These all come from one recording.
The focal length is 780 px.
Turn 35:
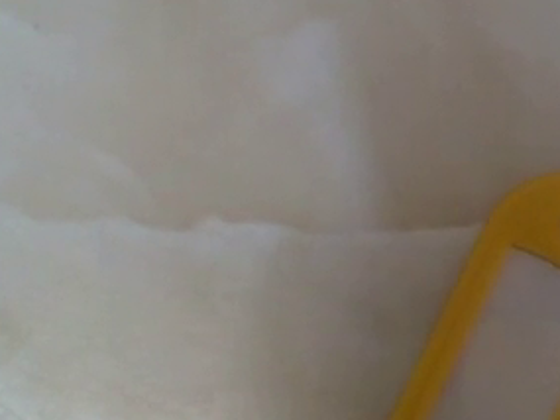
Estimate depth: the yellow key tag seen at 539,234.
About 9.2 cm from the camera.
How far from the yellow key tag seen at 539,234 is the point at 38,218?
Roughly 6.2 cm.
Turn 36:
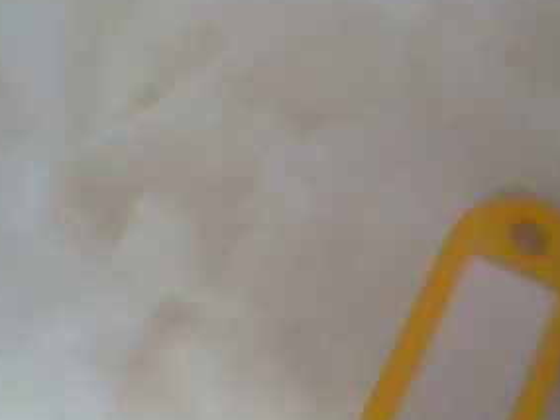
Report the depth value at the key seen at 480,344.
It's about 11.5 cm away.
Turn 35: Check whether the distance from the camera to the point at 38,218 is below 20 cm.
Yep
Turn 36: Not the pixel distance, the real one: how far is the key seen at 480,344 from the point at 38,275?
About 7.1 cm, straight-line.
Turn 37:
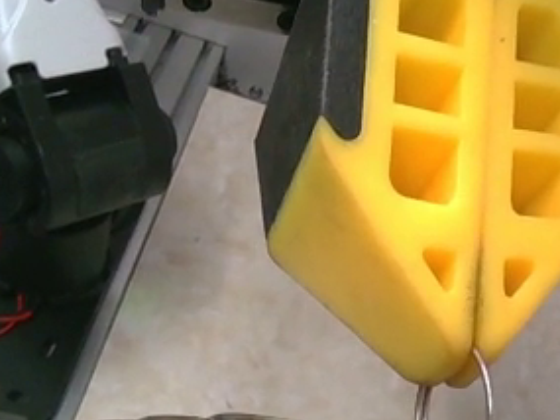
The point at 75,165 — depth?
Roughly 37.9 cm from the viewpoint.
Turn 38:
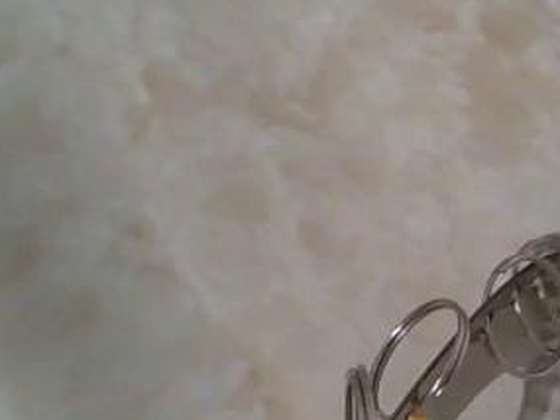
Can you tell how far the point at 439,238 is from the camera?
Depth: 38.7 cm.
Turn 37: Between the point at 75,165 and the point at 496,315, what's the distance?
The distance is about 30.1 cm.
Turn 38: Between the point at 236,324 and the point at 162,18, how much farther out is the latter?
Looks like 9.1 cm.
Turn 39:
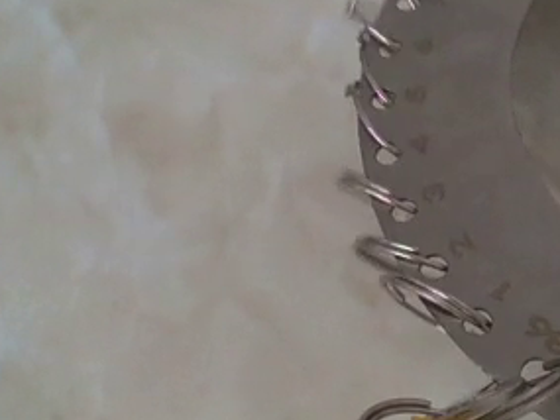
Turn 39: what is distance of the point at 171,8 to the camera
It's roughly 20.1 cm from the lens.
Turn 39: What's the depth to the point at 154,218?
Roughly 18.9 cm.
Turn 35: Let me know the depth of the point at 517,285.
About 9.3 cm from the camera.
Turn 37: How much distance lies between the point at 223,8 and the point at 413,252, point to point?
Around 7.8 cm, point to point.
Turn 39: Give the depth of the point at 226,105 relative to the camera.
The depth is 18.8 cm.
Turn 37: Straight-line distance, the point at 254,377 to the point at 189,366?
roughly 3.9 cm
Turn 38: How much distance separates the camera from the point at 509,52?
It's 44.2 cm away.
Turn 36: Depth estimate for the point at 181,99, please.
12.4 cm from the camera.
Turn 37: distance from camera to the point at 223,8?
16.1 cm, roughly.
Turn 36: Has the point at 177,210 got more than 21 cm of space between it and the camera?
Nope
